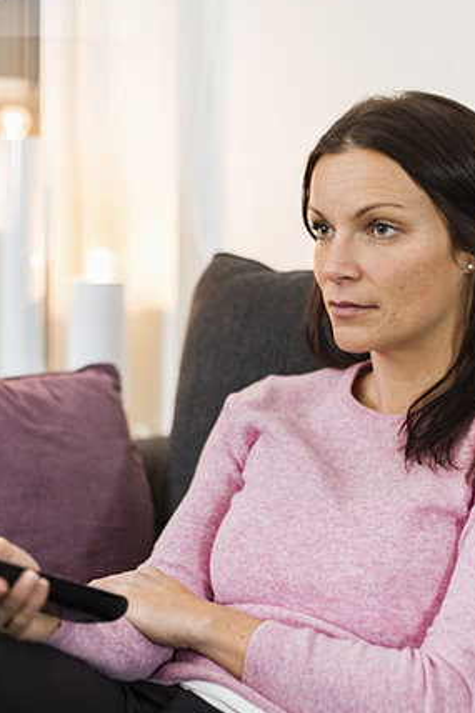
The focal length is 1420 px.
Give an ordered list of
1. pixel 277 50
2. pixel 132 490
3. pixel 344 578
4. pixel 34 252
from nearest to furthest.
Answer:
pixel 344 578
pixel 132 490
pixel 277 50
pixel 34 252

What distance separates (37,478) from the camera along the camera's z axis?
188cm

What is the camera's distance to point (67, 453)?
1940mm

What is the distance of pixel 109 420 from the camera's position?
2.04 m

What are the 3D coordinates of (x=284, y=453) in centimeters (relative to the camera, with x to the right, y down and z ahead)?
(5, 11, 165)

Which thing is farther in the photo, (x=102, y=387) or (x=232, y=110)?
(x=232, y=110)

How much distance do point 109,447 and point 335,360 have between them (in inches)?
15.5

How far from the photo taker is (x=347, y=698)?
1336mm

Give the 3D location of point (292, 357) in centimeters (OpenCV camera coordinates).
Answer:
(7, 0, 189)

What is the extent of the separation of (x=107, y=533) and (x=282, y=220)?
0.83 m

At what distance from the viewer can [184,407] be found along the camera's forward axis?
2.05m

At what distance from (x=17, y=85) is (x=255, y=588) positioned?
1.95m

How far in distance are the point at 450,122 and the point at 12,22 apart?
1.82 meters

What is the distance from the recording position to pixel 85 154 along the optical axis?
315 centimetres

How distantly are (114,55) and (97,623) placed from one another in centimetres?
184

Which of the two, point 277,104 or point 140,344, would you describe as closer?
point 277,104

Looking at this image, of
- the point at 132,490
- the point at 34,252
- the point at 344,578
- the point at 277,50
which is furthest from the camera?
the point at 34,252

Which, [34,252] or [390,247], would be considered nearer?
[390,247]

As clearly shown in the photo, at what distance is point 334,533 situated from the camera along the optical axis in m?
1.52

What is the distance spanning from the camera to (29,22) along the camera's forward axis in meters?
3.15

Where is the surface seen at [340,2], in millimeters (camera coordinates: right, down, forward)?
(169, -578, 2347)

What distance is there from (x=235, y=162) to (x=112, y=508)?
92 cm

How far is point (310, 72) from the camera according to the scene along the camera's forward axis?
2.43m
